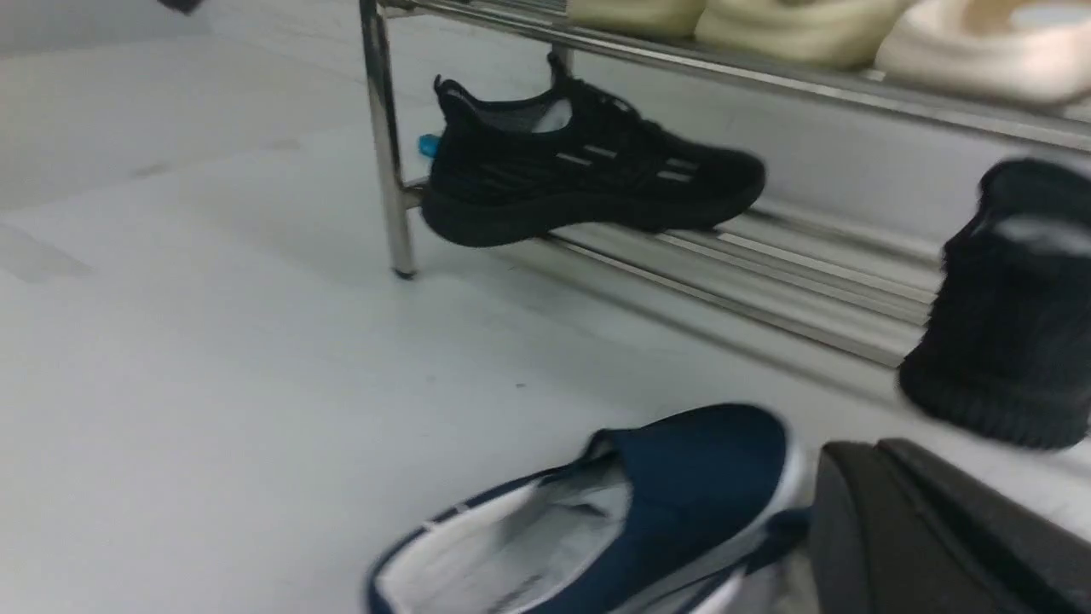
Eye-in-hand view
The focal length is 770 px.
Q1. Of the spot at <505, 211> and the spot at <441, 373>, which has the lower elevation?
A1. The spot at <441, 373>.

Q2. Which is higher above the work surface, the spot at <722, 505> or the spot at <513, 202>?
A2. The spot at <513, 202>.

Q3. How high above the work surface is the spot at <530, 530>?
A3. 4.7 centimeters.

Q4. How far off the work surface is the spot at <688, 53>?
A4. 22.8 centimeters.

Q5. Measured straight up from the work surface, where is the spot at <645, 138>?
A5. 14.3 centimeters.

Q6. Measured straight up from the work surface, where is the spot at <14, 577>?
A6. 0.0 centimeters.

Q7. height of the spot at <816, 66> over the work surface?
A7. 23.0 centimeters.

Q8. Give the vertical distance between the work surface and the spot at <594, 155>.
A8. 13.8 centimeters.

